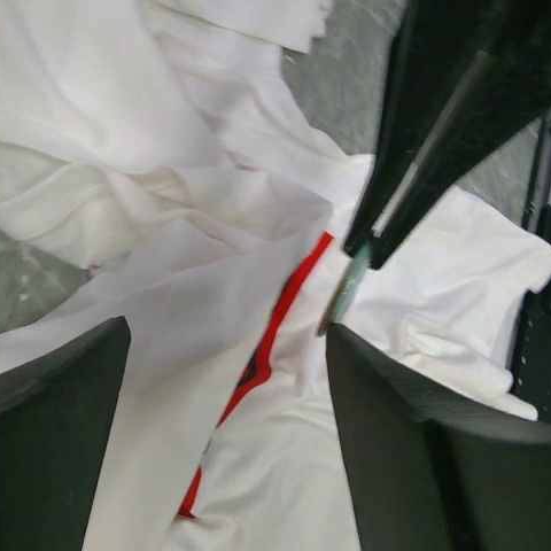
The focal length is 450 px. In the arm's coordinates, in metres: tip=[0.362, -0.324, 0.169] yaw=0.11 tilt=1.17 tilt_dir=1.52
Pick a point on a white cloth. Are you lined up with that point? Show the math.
White cloth: at (148, 144)
Going straight down, the gripper lands at: (182, 349)
Offset right in the image: about -0.016 m
Offset up in the image: about 0.137 m
Image right, in the arm's axes = (cos(yaw), sin(yaw)) = (cos(0.11), sin(0.11)) = (0.994, 0.110)
Image up, in the arm's axes = (-sin(yaw), cos(yaw)) = (-0.110, 0.994)
Move = offset right * image right + offset up * image up = -0.016 * (0.994, 0.110) + 0.137 * (-0.110, 0.994) = (-0.031, 0.134) m
Target = tip + move = (0.362, -0.324) + (-0.031, 0.134) = (0.331, -0.190) m
Length of the move = sqrt((-0.031)^2 + 0.134^2) = 0.138 m
Lined up (within 0.02 m)? 0.138 >= 0.02, so no
